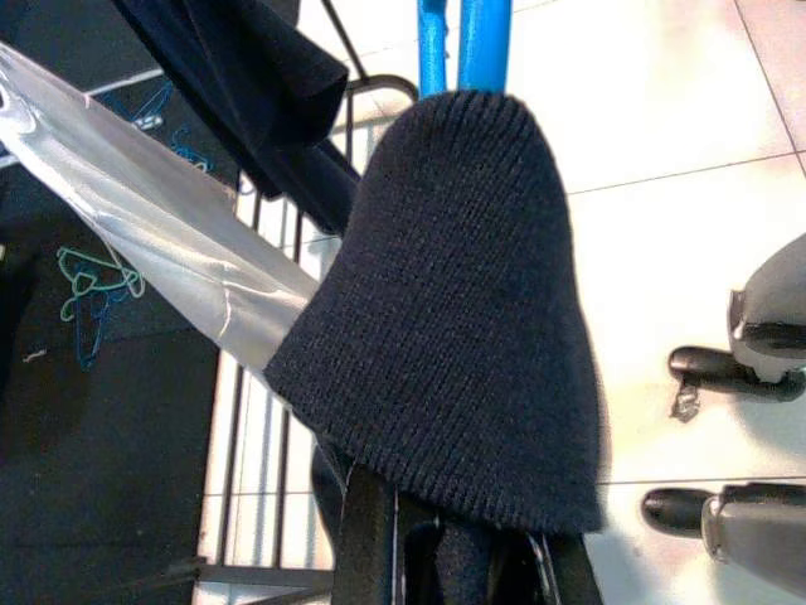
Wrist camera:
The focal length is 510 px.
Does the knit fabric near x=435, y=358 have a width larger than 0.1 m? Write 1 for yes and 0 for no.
0
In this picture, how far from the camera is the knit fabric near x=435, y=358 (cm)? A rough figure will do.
~7 cm.
